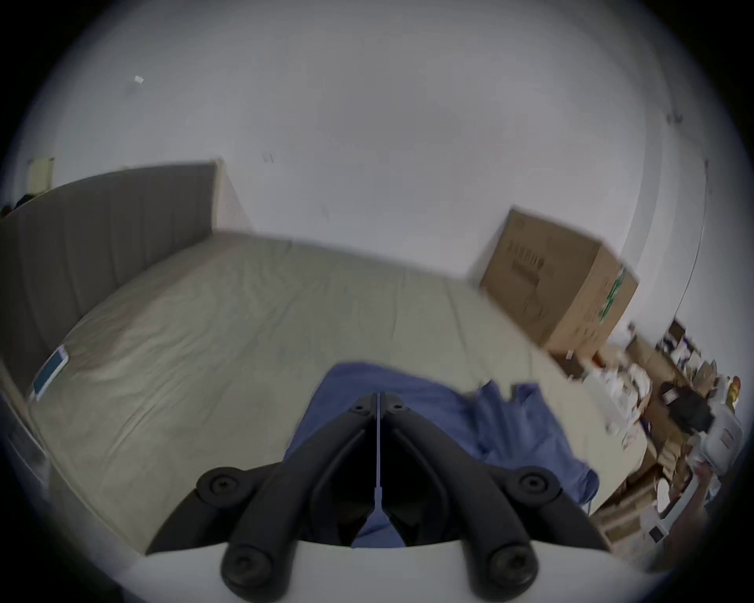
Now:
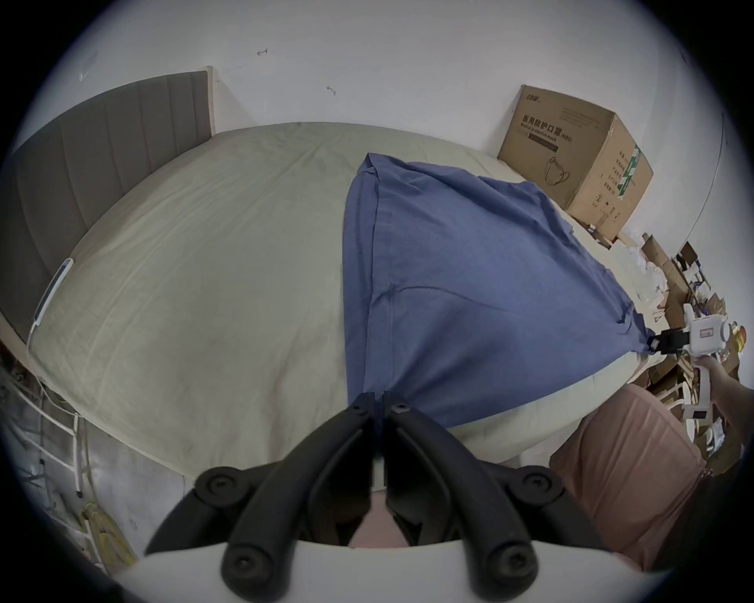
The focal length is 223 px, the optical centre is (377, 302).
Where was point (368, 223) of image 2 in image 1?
hidden
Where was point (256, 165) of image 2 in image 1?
[228, 328]
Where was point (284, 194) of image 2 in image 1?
[243, 395]
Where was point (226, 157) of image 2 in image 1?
[207, 293]
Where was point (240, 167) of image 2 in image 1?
[214, 325]
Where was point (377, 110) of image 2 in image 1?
[366, 237]
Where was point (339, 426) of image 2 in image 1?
on the gripper
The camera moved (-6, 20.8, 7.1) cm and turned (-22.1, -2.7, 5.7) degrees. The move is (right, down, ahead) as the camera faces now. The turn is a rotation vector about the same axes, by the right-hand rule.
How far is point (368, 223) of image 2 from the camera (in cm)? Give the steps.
Same point in image 1: hidden, so can't triangulate
Depth ≈ 23.6 cm
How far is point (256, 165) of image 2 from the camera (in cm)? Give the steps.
Same point in image 1: (228, 328)
Lens distortion: too large to triangulate
Depth ≈ 36.6 cm
